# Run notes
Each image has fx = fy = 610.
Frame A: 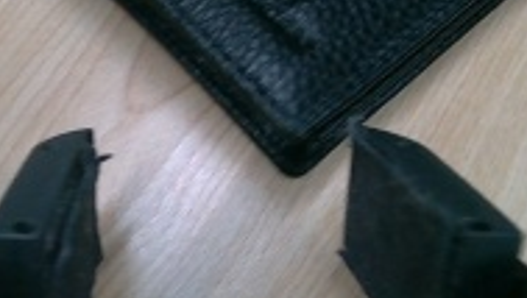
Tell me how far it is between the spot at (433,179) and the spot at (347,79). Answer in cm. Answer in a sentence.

A string stretched from the spot at (433,179) to the spot at (347,79) would measure 3.9 centimeters.

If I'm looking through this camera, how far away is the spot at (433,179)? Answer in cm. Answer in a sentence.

By my estimate, the spot at (433,179) is 8.3 centimeters from the camera.

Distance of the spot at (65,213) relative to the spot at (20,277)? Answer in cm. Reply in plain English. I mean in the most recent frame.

Straight-line distance, the spot at (20,277) to the spot at (65,213): 1.1 centimeters.

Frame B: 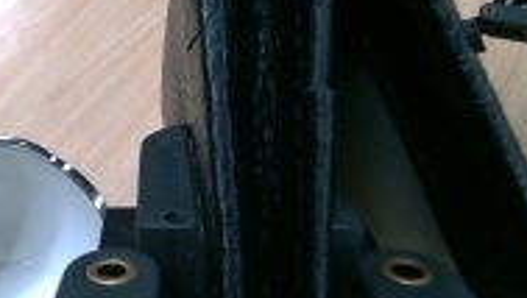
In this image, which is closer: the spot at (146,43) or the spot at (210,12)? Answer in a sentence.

Of the spot at (146,43) and the spot at (210,12), the one in front from the camera's view is the spot at (210,12).

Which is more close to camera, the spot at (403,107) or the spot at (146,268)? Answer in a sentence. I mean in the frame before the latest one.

Of the spot at (403,107) and the spot at (146,268), the shallower in depth is the spot at (146,268).

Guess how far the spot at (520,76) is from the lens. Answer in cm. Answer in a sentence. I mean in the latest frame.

The z-distance from the camera to the spot at (520,76) is 45.2 centimeters.

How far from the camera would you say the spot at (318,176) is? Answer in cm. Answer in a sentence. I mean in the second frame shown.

The estimated depth of the spot at (318,176) from the camera is 7.4 centimeters.

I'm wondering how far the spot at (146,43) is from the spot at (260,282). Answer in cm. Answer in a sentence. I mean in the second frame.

The spot at (146,43) lies at a distance from the spot at (260,282) of about 37.6 centimeters.

